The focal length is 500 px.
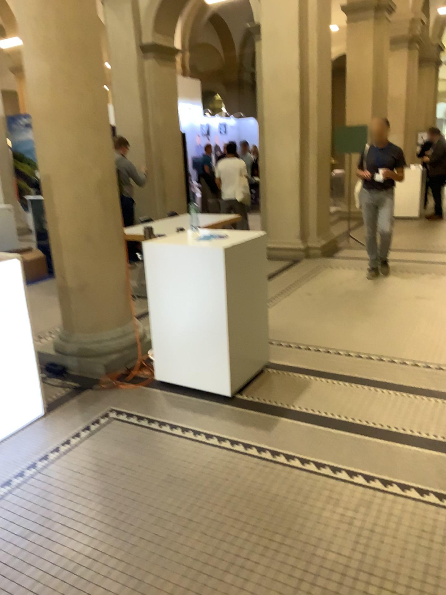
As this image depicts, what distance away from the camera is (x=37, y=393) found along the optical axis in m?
3.04

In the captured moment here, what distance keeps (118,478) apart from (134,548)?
49 cm

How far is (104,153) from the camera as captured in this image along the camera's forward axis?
3494 mm

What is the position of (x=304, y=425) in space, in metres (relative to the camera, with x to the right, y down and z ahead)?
(0.46, 0.74, 2.82)

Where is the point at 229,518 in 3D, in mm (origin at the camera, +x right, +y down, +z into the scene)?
(26, 961, 2143)

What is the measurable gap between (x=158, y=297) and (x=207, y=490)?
1.32 m

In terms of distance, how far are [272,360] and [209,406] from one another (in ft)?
2.68

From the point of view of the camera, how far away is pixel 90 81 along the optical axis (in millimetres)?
3312

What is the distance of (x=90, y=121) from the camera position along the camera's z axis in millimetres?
3373

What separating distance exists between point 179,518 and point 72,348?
1918 millimetres

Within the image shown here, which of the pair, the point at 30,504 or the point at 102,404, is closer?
the point at 30,504

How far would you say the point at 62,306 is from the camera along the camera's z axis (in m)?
3.72

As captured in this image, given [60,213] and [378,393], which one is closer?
[378,393]

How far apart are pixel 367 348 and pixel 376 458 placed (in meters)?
1.46

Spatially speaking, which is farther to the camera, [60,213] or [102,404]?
[60,213]

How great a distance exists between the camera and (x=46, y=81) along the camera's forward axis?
3242 millimetres

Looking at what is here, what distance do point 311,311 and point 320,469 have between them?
8.14ft

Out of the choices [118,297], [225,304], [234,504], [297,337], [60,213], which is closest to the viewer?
[234,504]

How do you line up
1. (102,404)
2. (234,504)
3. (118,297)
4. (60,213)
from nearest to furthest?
(234,504) < (102,404) < (60,213) < (118,297)

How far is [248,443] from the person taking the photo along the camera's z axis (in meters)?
2.68

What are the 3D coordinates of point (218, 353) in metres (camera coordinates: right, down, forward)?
(-0.04, 0.36, 3.12)

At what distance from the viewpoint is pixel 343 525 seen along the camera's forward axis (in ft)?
6.83

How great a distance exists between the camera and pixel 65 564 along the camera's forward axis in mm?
1947
